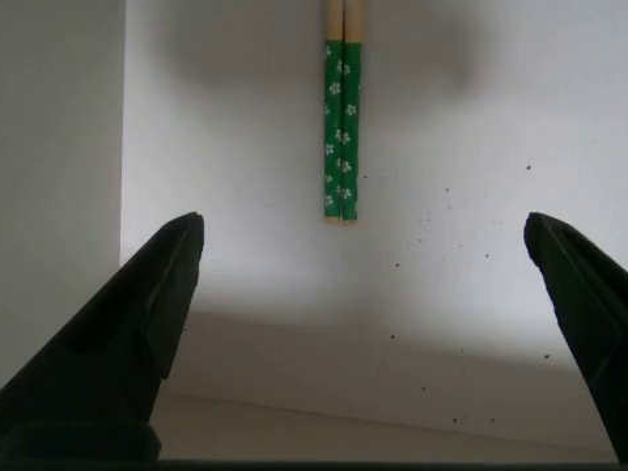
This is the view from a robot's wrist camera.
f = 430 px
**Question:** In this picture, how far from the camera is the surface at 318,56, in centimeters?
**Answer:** 17.0

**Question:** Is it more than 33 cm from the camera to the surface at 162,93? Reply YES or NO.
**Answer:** NO

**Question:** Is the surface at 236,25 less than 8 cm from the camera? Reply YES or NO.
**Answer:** NO

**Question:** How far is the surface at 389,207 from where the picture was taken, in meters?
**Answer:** 0.194

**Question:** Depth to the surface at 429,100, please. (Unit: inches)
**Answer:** 6.9

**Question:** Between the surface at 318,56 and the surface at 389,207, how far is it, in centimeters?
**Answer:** 7.1

